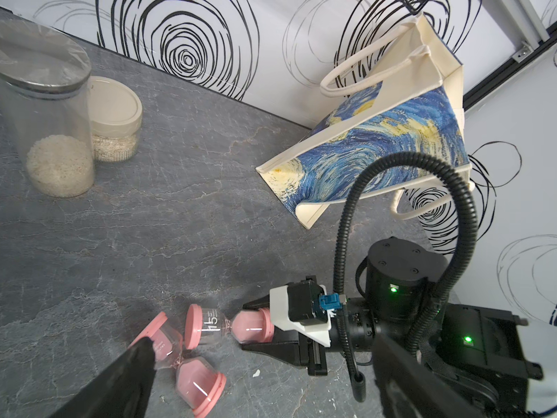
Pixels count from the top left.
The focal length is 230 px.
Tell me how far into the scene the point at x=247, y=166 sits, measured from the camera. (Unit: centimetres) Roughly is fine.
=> About 47 cm from the camera.
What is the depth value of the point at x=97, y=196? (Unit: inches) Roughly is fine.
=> 11 in, roughly.
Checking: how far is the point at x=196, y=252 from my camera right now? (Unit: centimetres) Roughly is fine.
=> The camera is 33 cm from the point at x=196, y=252.
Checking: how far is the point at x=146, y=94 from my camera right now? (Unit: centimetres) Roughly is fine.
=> I'd estimate 42 cm.
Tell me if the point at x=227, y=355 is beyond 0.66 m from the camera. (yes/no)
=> no
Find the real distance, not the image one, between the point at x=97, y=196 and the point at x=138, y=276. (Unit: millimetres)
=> It's about 115 mm.
